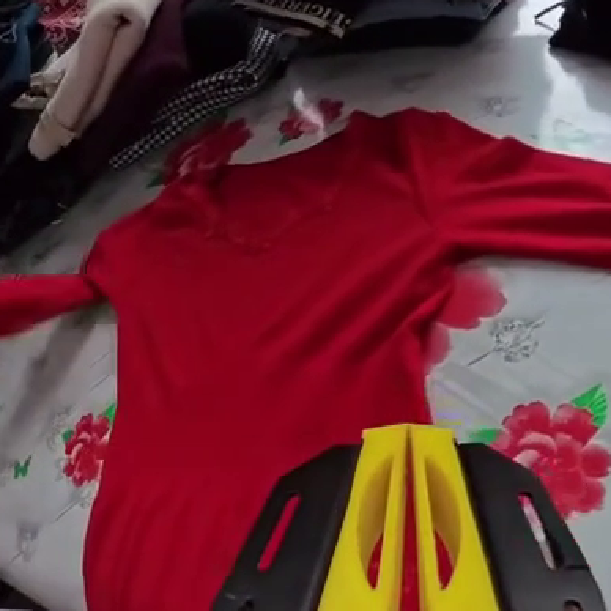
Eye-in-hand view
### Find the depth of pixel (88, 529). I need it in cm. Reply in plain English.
From the viewpoint of this photo, pixel (88, 529) is 33.1 cm away.

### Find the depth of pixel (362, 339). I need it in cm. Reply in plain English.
From the viewpoint of this photo, pixel (362, 339) is 30.7 cm away.

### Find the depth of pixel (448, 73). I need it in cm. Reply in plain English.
From the viewpoint of this photo, pixel (448, 73) is 46.2 cm away.

